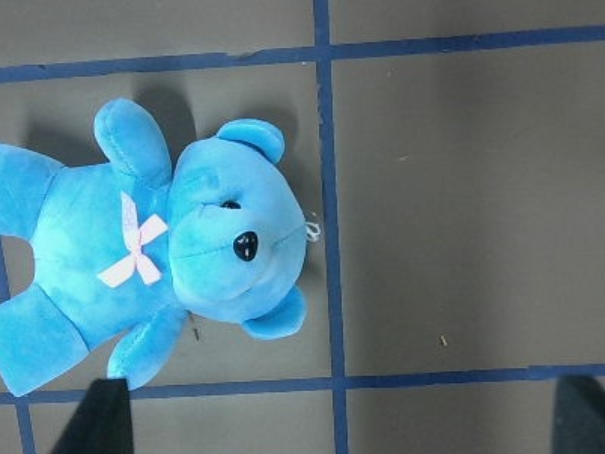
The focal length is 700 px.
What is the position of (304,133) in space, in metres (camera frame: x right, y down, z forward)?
(0.001, -0.064, 0.472)

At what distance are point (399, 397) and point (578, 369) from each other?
0.13 meters

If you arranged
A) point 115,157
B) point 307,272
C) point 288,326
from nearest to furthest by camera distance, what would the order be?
1. point 115,157
2. point 288,326
3. point 307,272

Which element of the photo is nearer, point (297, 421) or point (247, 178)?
point (247, 178)

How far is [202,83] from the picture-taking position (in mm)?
467

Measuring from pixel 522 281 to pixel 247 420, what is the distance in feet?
0.72

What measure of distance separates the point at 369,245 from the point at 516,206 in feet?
0.34

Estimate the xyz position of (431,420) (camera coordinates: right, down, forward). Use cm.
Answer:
(9.3, 13.9, 50.6)

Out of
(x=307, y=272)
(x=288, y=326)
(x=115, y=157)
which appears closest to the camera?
(x=115, y=157)

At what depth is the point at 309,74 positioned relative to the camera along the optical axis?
466 mm

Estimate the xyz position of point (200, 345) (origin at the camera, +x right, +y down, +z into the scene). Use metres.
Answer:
(-0.073, 0.084, 0.497)

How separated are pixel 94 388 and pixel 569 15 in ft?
1.39

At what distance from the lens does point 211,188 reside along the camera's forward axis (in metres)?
0.41

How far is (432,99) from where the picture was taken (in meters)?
0.47

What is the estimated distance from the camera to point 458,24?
46.1 cm

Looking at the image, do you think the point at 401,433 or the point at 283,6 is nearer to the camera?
the point at 283,6

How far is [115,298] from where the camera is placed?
1.409ft

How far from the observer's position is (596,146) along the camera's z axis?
474 mm

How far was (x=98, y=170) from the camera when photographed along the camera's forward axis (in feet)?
1.44

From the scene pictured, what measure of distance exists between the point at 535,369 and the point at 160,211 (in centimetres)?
28.4

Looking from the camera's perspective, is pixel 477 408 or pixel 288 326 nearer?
pixel 288 326

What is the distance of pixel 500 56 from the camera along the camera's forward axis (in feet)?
1.52

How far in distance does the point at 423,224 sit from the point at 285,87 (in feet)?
0.44
